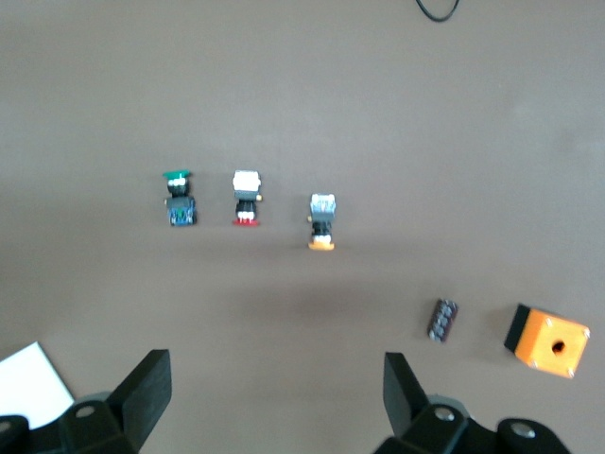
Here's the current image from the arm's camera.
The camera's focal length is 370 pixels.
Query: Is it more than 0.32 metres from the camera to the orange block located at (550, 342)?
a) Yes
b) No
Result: a) Yes
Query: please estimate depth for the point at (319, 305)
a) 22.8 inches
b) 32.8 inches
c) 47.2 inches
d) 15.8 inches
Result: a) 22.8 inches
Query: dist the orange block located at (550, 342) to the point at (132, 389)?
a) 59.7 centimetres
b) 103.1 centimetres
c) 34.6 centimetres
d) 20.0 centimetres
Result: a) 59.7 centimetres
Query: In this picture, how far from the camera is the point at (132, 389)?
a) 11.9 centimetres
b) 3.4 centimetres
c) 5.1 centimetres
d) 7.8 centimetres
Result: a) 11.9 centimetres
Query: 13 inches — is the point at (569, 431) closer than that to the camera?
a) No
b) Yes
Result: a) No
